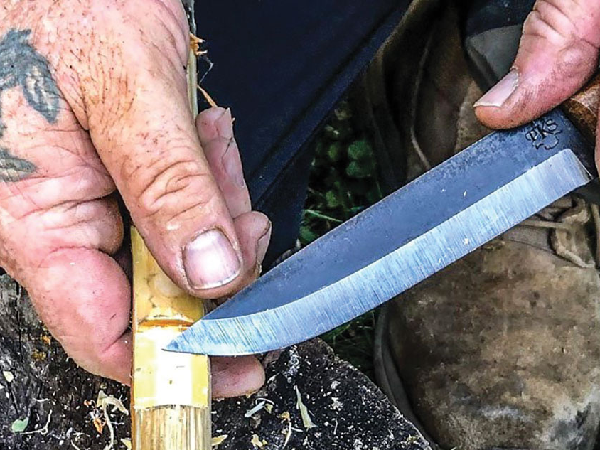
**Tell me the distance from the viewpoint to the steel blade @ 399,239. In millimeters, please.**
~368 millimeters

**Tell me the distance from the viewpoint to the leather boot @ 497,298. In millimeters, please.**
~543 millimeters

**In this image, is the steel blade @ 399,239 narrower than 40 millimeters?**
yes

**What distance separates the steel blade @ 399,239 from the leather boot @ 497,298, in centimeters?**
~18.2 centimeters

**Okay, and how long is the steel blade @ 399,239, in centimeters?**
~13.0 centimeters

